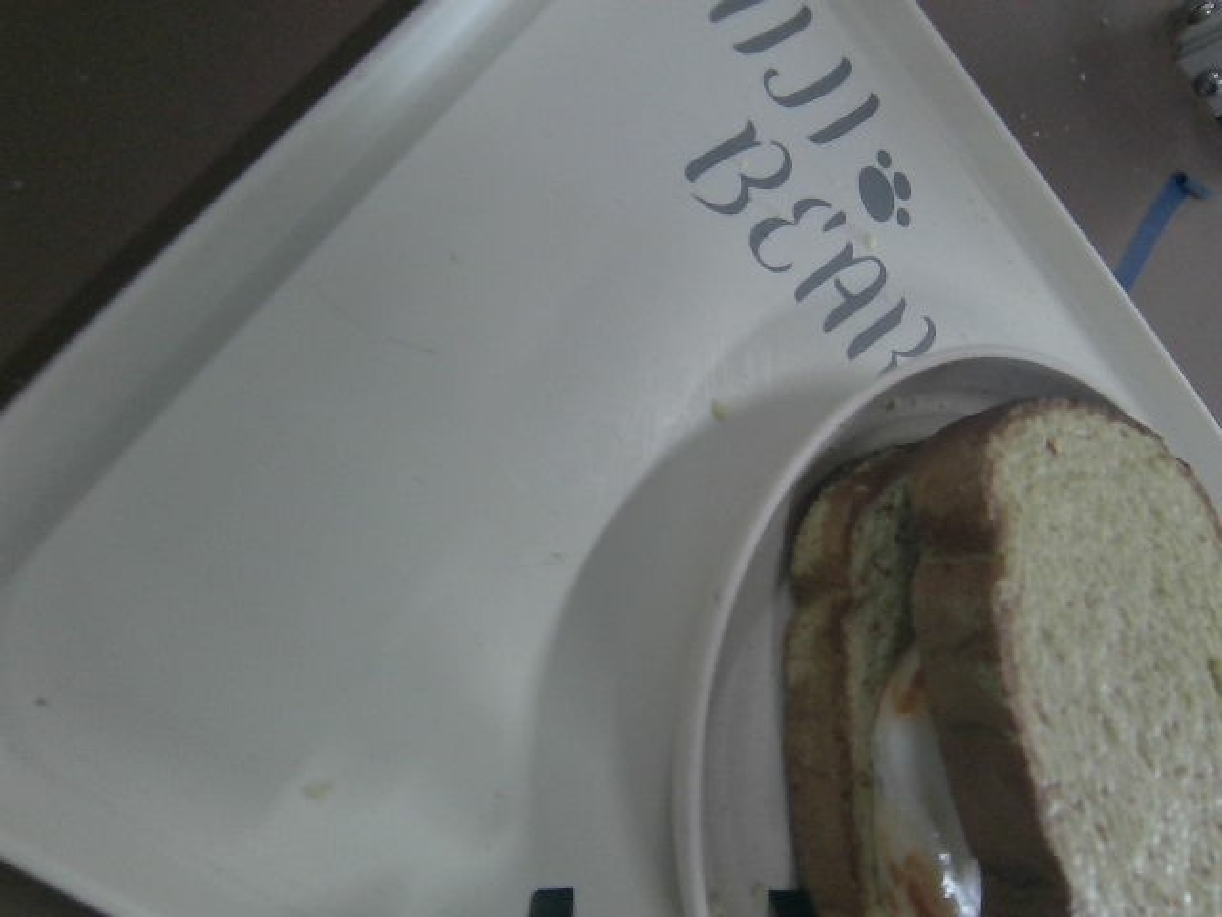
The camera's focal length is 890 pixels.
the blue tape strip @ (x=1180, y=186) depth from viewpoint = 0.324m.
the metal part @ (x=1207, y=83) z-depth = 0.334m.
